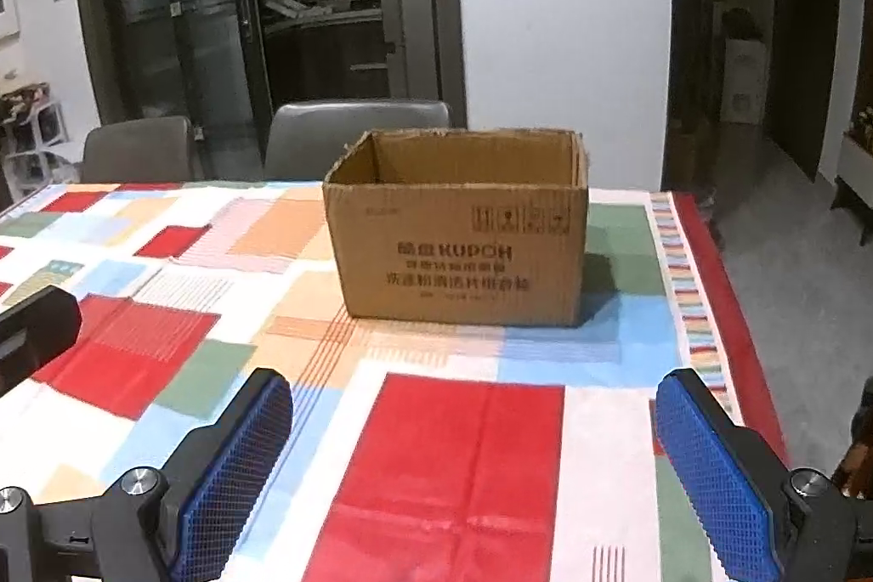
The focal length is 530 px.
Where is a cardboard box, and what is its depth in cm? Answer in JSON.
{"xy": [445, 224], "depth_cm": 45.2}
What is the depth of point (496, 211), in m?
0.438
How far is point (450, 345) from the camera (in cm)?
48.3
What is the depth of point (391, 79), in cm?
179.7
